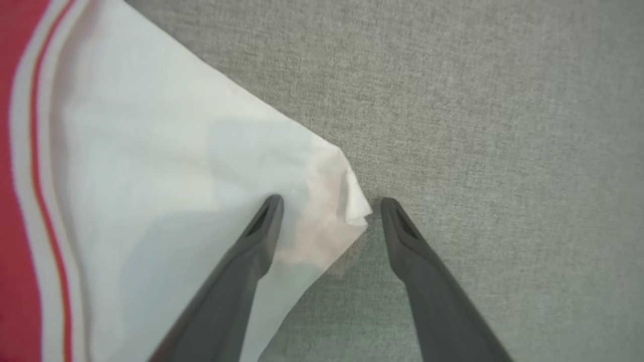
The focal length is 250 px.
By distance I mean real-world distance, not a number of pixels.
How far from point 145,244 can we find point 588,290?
0.222 m

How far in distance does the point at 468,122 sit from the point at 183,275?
0.431 ft

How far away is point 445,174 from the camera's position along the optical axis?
0.106 meters

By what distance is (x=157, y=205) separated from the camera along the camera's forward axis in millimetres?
89

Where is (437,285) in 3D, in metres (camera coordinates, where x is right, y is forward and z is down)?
(0.032, 0.067, 0.029)

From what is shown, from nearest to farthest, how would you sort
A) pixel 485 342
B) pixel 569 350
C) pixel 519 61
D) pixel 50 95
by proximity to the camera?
pixel 485 342
pixel 50 95
pixel 519 61
pixel 569 350

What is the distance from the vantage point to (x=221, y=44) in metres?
0.087

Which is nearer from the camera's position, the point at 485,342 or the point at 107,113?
the point at 485,342

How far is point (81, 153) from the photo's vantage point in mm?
83

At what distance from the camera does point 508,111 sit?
0.109m

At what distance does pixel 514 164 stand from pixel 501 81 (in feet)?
0.124

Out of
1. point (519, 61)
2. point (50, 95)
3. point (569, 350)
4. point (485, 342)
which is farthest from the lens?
point (569, 350)

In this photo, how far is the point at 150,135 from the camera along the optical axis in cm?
8.5

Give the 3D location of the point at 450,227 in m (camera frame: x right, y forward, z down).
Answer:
(0.057, 0.109, 0.021)

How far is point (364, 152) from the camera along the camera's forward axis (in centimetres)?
9.9

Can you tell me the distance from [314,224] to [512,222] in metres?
0.094

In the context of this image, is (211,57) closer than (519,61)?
Yes

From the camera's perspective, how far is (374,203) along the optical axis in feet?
0.333

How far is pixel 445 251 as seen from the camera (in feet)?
0.359

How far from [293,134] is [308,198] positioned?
25 mm

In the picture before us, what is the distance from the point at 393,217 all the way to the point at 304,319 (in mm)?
57

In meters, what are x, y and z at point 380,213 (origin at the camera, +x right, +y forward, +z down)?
(0.024, 0.102, 0.014)
